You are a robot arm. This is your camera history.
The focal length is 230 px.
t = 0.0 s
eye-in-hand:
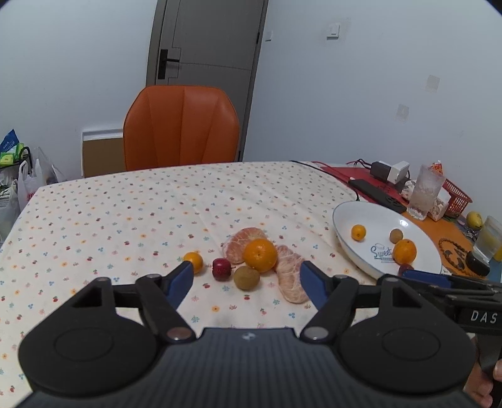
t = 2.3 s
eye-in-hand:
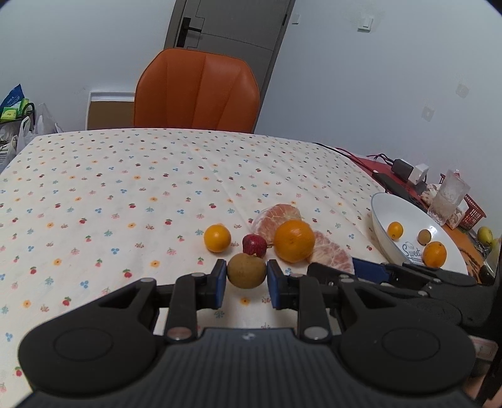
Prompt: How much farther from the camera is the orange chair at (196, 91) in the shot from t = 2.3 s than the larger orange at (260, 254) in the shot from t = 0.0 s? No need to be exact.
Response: 56 centimeters.

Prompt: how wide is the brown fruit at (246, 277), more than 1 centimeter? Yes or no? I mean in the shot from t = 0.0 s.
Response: Yes.

